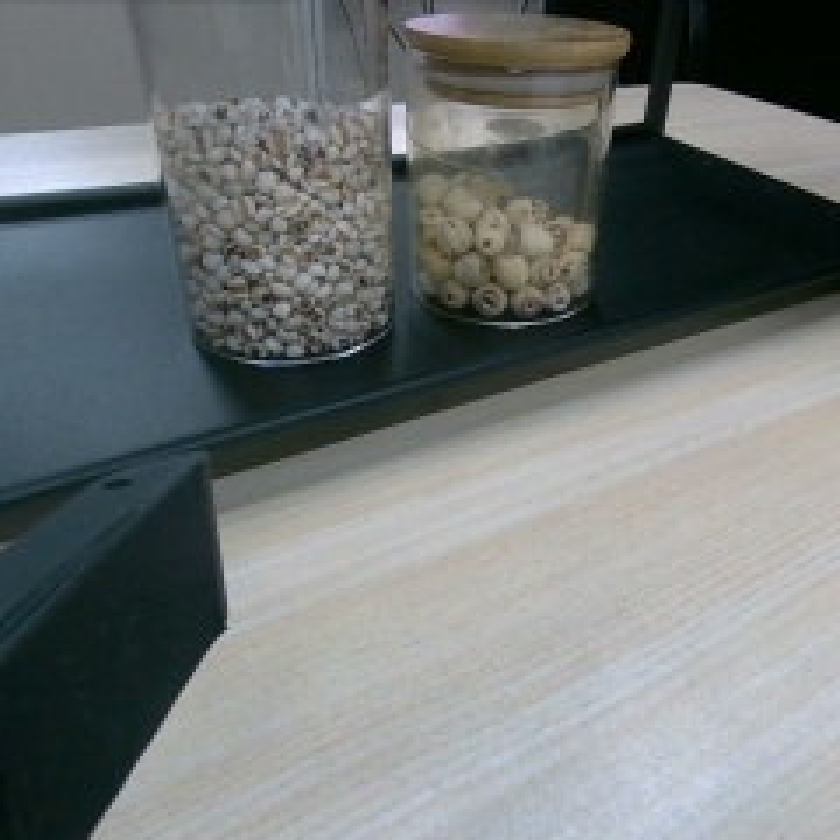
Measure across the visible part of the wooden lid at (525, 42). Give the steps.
Real span ≈ 6.4 cm
Opposite edges: (411, 42), (628, 42)
Span in pixels = 628 − 411 = 217 px
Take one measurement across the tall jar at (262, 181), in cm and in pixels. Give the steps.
Real span ≈ 5.9 cm
Opposite edges: (167, 184), (391, 178)
Span in pixels = √((391 − 167)² + (184 − 178)²) = 224 px
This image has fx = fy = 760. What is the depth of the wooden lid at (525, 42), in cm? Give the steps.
Depth = focal length × real span / span in pixels = 760 × 6.4 / 217 = 22.4 cm
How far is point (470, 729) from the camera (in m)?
0.141
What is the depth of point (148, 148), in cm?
42.5
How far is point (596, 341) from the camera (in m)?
0.244
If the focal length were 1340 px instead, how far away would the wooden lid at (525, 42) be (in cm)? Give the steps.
Depth = focal length × real span / span in pixels = 1340 × 6.4 / 217 = 39.5 cm
